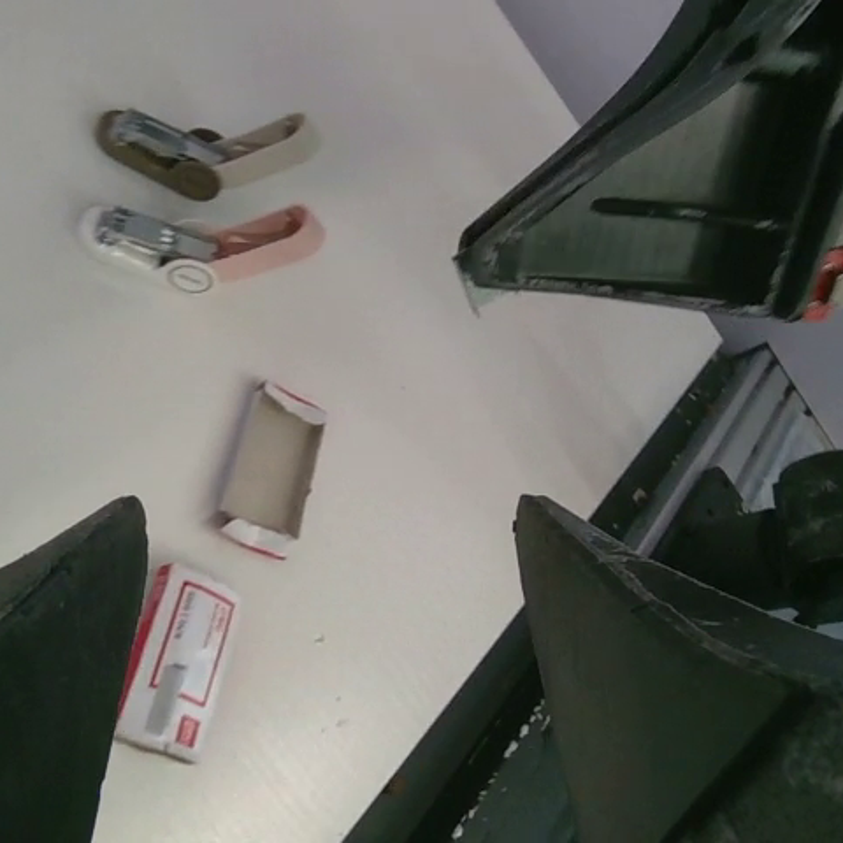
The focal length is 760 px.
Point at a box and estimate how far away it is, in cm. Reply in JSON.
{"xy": [188, 624], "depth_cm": 29.5}
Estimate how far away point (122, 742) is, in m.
0.281
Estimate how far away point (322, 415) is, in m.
0.384
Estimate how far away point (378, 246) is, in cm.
46.5
